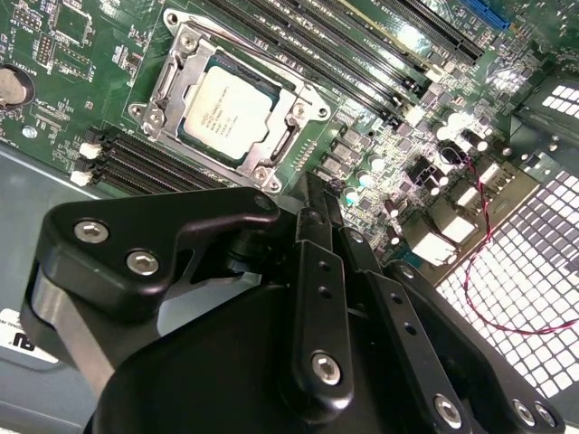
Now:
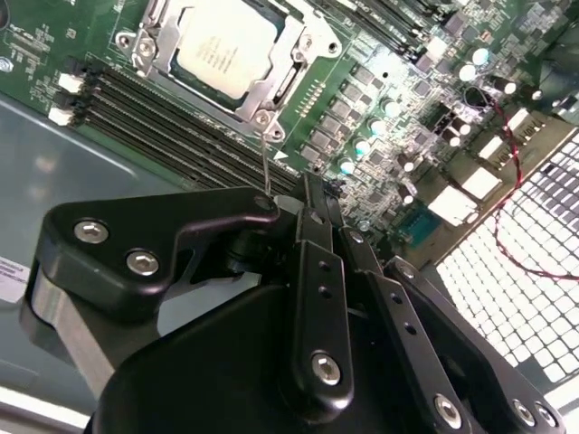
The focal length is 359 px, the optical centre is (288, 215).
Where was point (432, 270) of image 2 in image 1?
hidden
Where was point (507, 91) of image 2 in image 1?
[479, 149]
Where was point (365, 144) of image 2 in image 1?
[355, 193]
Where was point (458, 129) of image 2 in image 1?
[437, 180]
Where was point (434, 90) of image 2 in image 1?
[415, 146]
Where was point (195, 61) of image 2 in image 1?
[200, 128]
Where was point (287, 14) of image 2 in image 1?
[280, 87]
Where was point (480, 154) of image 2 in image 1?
[458, 201]
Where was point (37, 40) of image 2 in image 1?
[59, 111]
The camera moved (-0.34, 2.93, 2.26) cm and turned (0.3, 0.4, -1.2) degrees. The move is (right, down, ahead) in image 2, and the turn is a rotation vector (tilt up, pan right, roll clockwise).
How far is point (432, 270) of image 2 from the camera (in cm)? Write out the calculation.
Same point in image 1: hidden, so can't triangulate
Depth by eye ≈ 21.1 cm
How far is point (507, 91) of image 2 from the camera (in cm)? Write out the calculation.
Same point in image 1: (479, 149)
Lens distortion: small
Without the rotation = (479, 149) rotated by (-0.3, -0.4, 1.2) degrees = (477, 155)
Parallax in y = 155 − 91 = 64 px
Pixels from centre = 155 − 215 = -60 px
Depth = (focal length × move down − pixels from centre × move ahead) / parallax = (359 × 2.93 − (-60) × 2.26) / 64 = (1051.87 − (-135.6)) / 64 = 1187.47 / 64 = 18.6 cm
